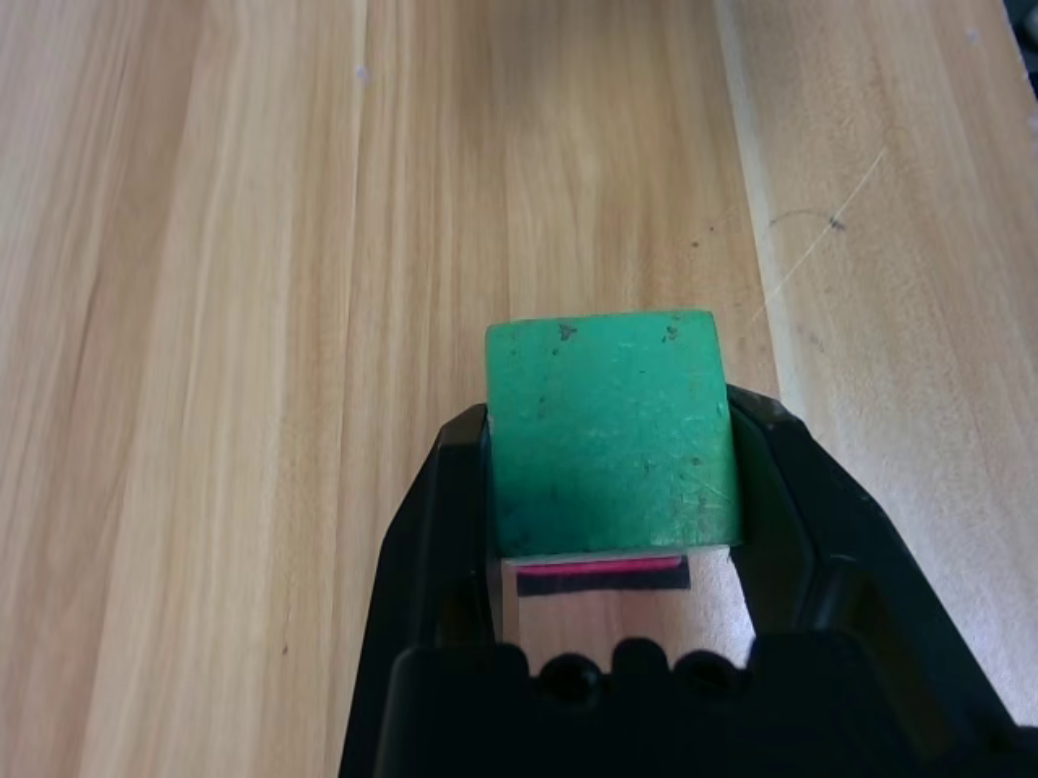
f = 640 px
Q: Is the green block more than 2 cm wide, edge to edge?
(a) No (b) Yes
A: b
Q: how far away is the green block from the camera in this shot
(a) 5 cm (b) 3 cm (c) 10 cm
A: c
